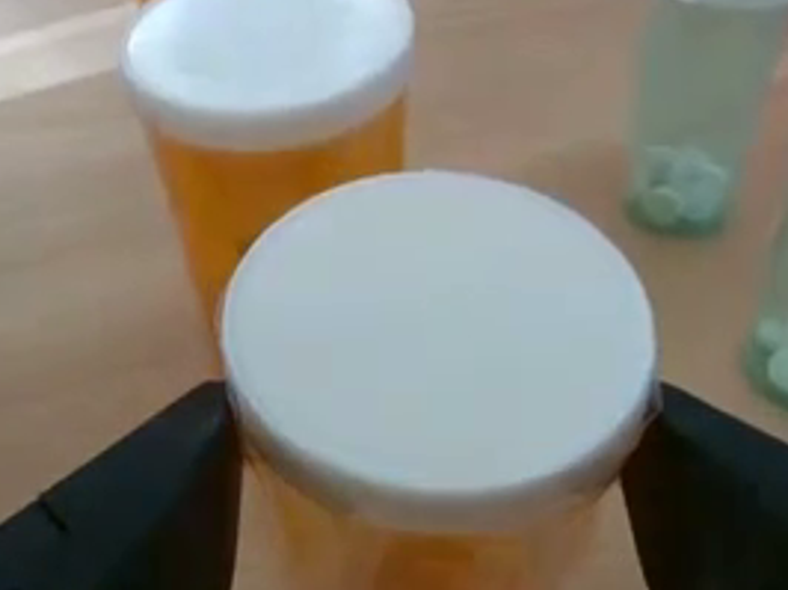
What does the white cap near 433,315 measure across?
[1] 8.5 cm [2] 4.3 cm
[2]
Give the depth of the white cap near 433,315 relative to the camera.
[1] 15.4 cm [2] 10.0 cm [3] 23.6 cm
[2]
